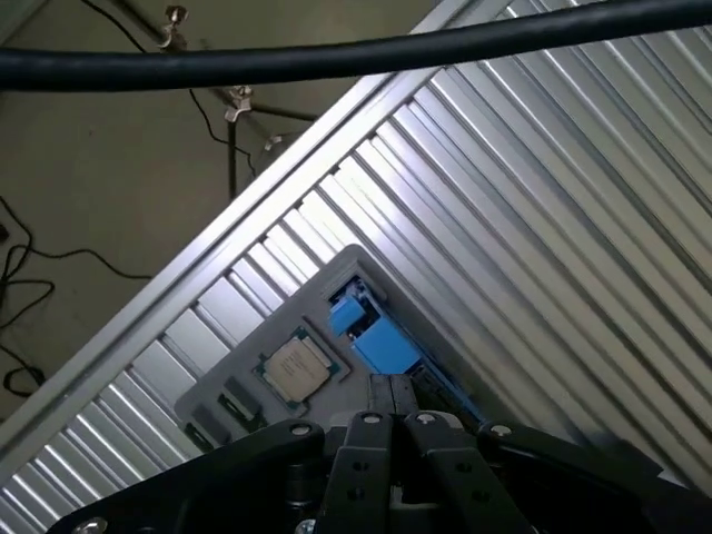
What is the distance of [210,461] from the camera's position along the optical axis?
9.1 cm

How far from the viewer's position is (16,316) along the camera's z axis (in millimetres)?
1249

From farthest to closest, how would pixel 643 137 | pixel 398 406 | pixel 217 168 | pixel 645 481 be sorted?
pixel 217 168
pixel 643 137
pixel 398 406
pixel 645 481

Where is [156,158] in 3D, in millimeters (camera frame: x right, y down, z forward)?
(-560, -319, 1223)

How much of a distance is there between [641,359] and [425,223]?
0.212m

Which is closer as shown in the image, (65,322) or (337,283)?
(337,283)

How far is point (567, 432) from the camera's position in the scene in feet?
1.194

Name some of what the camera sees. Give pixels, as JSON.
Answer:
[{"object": "black cable", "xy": [335, 57]}]

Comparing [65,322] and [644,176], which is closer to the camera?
[644,176]

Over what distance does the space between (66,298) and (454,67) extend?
51.09 inches

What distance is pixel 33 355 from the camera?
1.254 meters

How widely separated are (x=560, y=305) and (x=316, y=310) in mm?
199

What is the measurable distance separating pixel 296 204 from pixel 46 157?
4.134 ft

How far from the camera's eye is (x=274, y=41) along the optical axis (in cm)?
120.1

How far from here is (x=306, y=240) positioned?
357 millimetres

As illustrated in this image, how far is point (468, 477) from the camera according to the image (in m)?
0.082

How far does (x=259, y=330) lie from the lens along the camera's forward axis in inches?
13.95

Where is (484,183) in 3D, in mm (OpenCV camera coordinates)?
(104, -71, 351)
